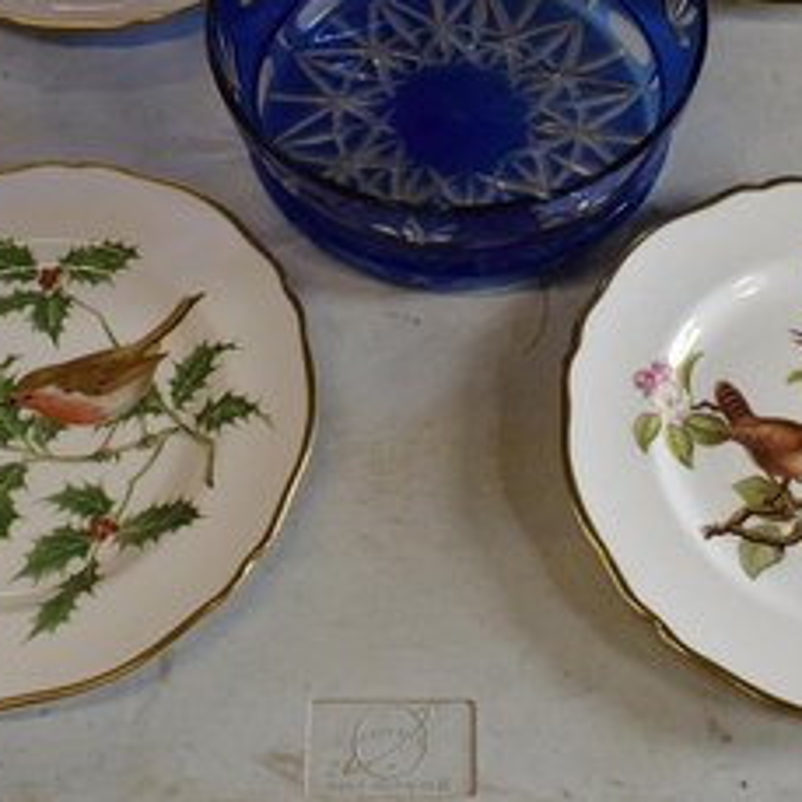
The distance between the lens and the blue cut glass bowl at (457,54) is 1.05 m.
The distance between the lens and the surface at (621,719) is 0.89 m.
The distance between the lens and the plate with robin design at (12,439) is 0.95 m.
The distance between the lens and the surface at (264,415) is 0.94 m.
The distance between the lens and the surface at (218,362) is 0.96 m.
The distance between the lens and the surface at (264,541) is 0.90 m.
